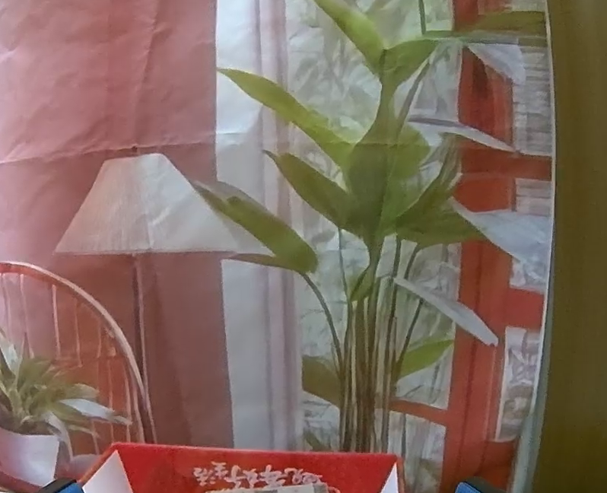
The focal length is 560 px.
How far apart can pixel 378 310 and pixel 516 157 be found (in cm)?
24.9

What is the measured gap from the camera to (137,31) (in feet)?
2.21

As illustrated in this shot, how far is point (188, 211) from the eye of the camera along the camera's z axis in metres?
0.68

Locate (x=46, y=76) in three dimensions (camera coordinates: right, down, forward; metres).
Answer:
(-0.343, -0.246, 0.701)

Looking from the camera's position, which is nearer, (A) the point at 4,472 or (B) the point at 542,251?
(B) the point at 542,251

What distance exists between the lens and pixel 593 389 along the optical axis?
64.0cm

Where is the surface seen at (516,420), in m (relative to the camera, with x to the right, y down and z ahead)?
(0.267, 0.206, 0.645)

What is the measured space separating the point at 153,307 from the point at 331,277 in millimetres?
228

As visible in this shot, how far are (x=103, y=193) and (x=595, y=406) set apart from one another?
687 mm

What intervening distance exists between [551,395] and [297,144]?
0.44 m

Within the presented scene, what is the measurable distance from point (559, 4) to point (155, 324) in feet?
2.13

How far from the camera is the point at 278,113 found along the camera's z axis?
659mm

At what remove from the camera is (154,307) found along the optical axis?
703 millimetres

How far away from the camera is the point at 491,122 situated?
62.3 centimetres

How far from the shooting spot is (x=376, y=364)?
0.70 meters

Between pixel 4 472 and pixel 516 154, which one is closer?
pixel 516 154

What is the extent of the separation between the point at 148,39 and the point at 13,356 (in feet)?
1.59

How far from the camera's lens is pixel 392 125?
25.42 inches

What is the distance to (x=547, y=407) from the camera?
654 mm

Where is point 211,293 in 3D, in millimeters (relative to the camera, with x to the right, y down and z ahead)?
(-114, 57, 696)
